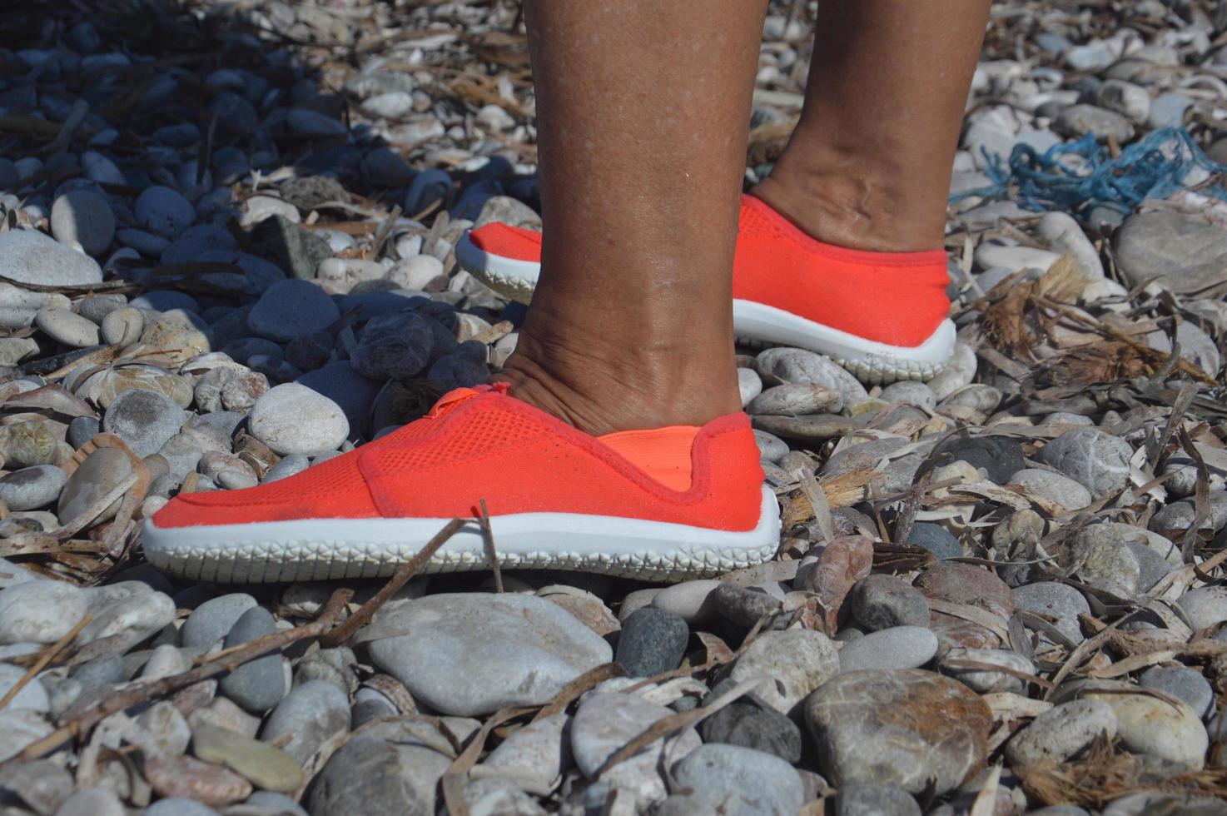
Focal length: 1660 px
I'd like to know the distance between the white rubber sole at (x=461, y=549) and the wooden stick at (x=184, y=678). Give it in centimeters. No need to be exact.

Close to 13 centimeters.

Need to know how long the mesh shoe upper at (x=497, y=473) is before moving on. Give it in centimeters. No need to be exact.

Probably 25 centimeters.

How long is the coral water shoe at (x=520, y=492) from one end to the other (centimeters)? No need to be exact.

Roughly 26 centimeters.

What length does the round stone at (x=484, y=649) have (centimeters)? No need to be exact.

Somewhere around 9 centimeters.

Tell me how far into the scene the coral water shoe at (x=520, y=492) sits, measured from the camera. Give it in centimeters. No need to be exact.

68 centimeters, roughly.

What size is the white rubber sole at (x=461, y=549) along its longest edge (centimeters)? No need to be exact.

I make the white rubber sole at (x=461, y=549) about 25 centimeters.

